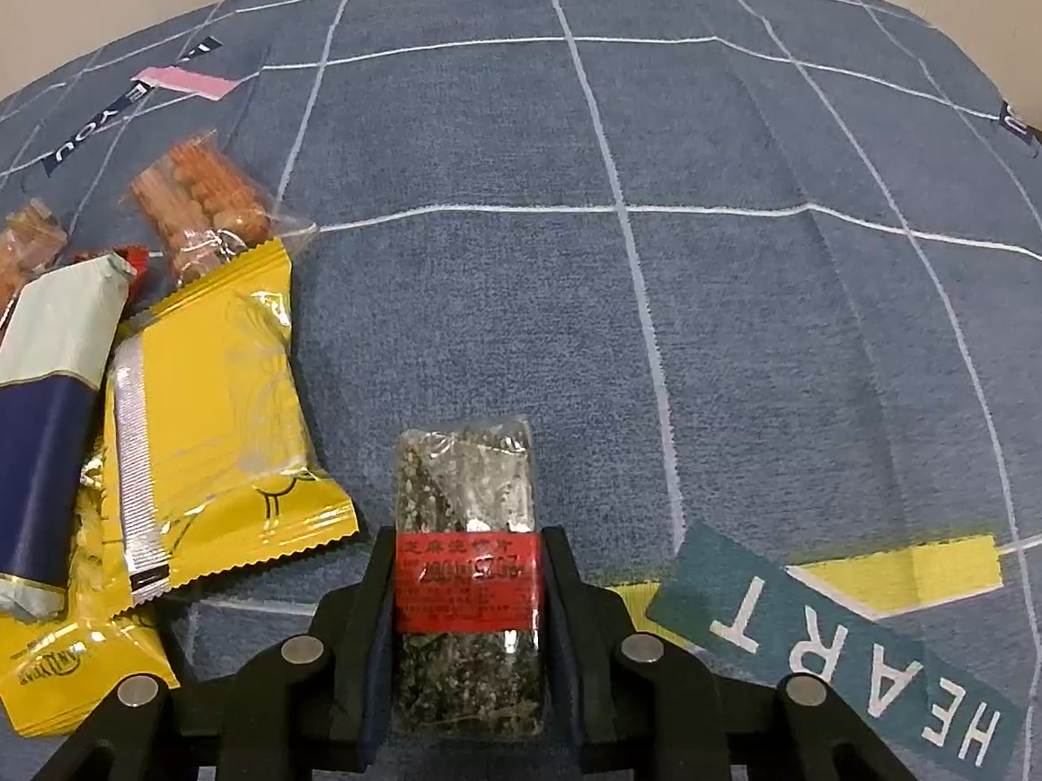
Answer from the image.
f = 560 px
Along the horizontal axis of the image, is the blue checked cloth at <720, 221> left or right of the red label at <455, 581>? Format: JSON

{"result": "right"}

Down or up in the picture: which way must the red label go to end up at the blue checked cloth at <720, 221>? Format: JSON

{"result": "up"}

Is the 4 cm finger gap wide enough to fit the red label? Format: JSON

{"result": true}

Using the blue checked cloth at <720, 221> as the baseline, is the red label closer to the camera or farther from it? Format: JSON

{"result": "closer"}

